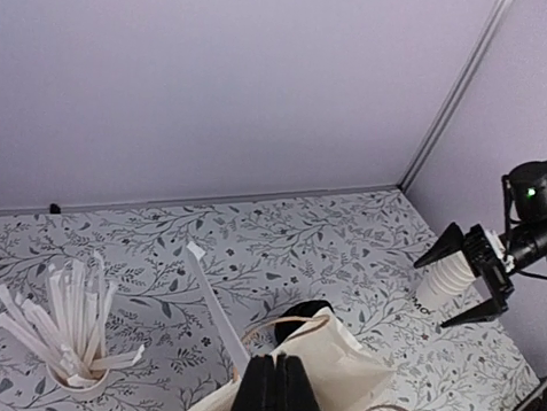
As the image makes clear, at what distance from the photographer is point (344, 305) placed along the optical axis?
78.1 centimetres

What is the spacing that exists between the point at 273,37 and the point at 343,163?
43.6 centimetres

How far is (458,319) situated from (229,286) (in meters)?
0.43

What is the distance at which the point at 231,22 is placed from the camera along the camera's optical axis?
618 millimetres

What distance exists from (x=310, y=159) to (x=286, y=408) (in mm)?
897

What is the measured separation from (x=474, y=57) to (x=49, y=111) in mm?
1013

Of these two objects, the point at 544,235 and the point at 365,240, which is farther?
the point at 365,240

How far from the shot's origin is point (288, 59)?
0.72 metres

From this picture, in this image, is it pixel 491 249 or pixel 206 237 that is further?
pixel 206 237

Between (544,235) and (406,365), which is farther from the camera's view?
(406,365)

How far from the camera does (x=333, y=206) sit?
100.5 centimetres

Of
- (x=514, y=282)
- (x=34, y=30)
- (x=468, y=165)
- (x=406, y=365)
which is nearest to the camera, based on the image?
(x=34, y=30)

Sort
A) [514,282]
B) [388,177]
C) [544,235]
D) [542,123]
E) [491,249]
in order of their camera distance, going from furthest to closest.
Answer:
[388,177] > [514,282] > [542,123] > [544,235] > [491,249]

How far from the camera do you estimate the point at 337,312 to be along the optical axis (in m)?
0.76

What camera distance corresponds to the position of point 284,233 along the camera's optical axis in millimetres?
882

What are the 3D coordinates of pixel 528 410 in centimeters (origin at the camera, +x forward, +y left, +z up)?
(64.3, -54.2, -45.2)

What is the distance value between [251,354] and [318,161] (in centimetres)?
51.1

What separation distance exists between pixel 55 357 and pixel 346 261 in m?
0.64

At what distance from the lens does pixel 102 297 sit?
1.402 ft

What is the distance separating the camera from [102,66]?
0.58 m

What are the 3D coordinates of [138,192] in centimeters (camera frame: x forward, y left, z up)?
(80.8, 29.1, 2.6)

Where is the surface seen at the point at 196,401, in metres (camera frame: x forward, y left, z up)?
(0.557, 0.119, -0.308)

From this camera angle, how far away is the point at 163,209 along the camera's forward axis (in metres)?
0.82
